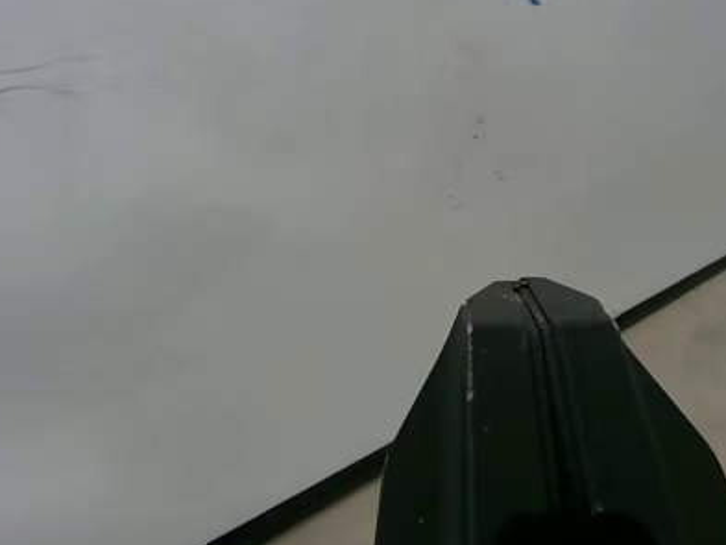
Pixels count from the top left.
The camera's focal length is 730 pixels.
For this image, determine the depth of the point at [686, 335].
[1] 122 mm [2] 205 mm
2
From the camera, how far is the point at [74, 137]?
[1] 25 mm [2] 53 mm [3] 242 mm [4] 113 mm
4
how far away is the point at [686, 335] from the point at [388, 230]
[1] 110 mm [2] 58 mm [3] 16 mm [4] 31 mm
1
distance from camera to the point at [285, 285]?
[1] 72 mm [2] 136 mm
2
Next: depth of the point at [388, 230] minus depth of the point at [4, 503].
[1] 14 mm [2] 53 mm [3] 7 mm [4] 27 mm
4
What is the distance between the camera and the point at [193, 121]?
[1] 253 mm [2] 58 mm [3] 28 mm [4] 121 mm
4
